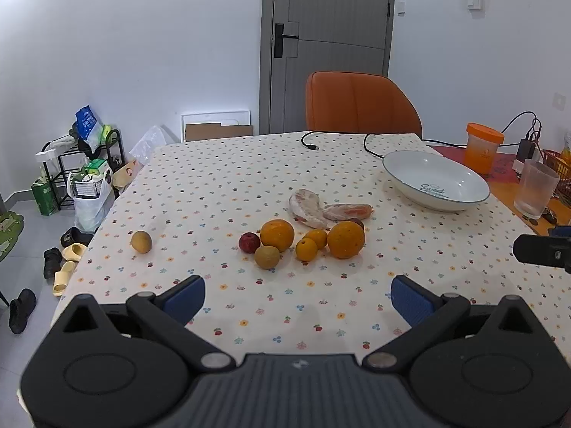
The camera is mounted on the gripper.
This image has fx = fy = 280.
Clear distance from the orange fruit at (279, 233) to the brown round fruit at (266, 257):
13 millimetres
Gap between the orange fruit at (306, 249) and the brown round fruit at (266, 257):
21 millimetres
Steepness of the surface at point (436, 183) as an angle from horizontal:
4°
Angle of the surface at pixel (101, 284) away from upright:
90°
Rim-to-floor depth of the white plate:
34 millimetres
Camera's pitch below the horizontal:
33°
